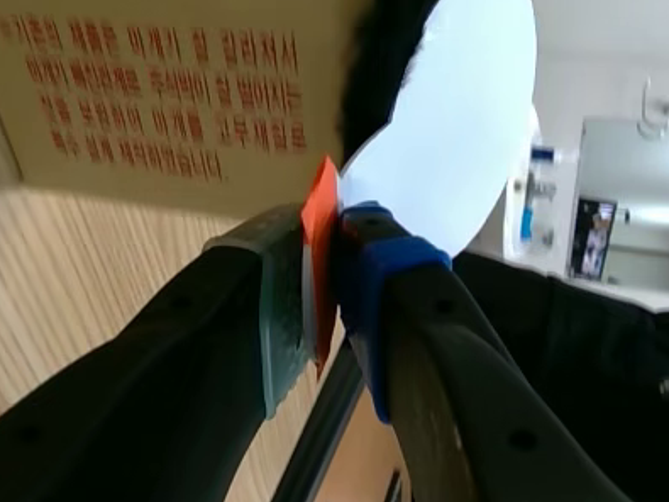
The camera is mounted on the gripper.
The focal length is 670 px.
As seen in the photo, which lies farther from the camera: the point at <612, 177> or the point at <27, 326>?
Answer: The point at <612, 177>.
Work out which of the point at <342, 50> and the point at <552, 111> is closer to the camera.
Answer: The point at <342, 50>.
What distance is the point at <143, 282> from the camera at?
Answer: 24.2 cm.
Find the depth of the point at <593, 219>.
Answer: 266.9 cm.
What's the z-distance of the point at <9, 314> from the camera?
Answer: 18.9 cm.
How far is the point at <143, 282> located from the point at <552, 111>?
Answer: 247.3 cm.
